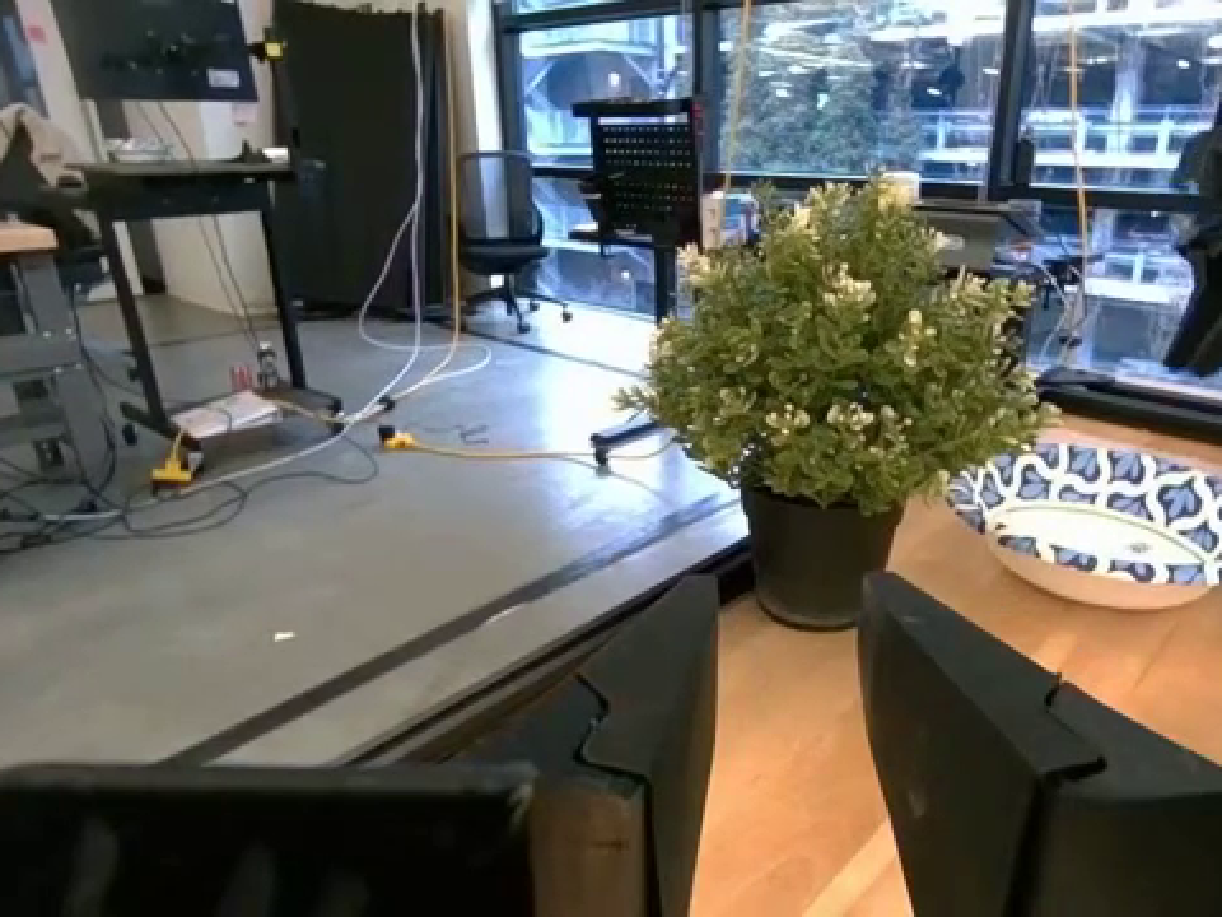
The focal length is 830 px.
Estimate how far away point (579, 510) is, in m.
2.46
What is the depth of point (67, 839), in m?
0.04
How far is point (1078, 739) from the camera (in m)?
0.06
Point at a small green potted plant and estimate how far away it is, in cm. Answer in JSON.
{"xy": [838, 385], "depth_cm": 32.6}
